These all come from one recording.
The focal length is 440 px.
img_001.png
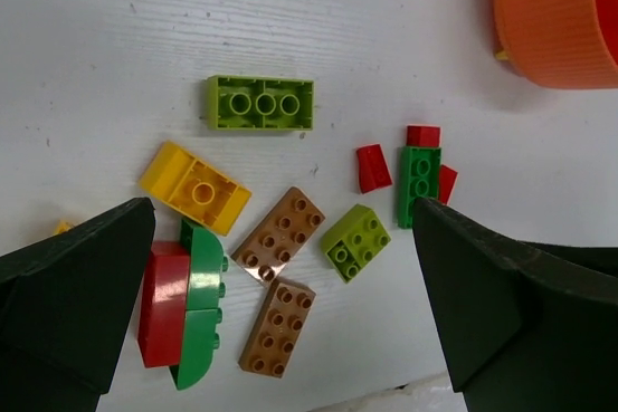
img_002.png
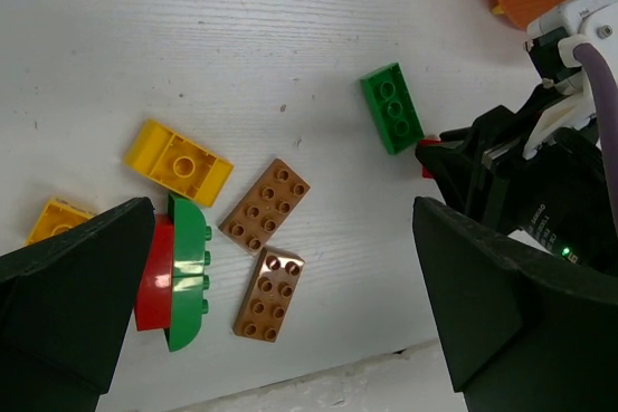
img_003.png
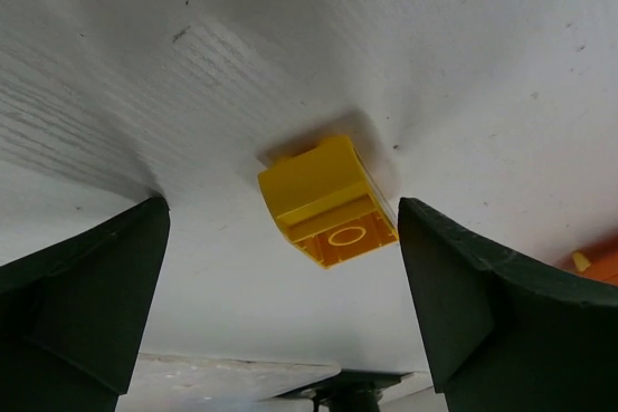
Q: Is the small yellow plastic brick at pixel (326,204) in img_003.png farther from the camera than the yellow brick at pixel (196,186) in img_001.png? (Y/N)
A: N
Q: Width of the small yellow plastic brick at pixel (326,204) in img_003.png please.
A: 32mm
